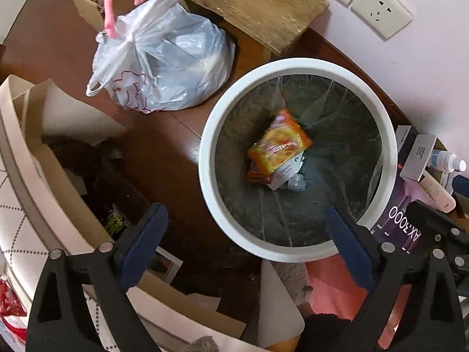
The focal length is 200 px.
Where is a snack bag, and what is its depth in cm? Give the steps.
Position in the image: (283, 140)
Endpoints: (253, 160), (299, 125)
Apparent size = sqrt((299 - 253)^2 + (160 - 125)^2) = 58 px
Actual size ≈ 11.0 cm
Distance = focal length * actual size / apparent size = 200 * 11.0 / 58 = 37.9 cm
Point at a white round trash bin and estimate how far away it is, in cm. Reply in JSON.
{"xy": [296, 71], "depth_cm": 22.3}
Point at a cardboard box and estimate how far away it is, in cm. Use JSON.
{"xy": [124, 5], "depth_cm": 32.6}
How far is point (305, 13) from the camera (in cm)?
27.6
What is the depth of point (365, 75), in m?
0.406
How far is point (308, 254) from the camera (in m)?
0.221
